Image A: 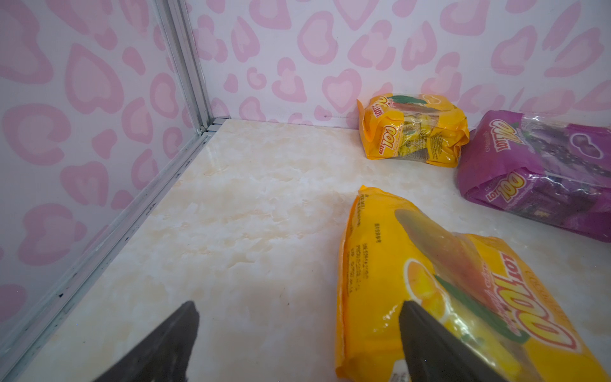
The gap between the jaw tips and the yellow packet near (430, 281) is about 9 cm.
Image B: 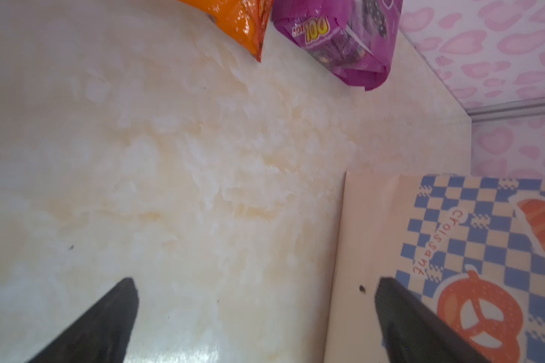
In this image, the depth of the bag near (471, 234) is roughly 20 cm.
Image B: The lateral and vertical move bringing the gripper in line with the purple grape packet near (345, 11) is 9 cm to the right and 9 cm up.
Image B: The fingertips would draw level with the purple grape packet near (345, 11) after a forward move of 21 cm.
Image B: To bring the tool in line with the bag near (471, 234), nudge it right.
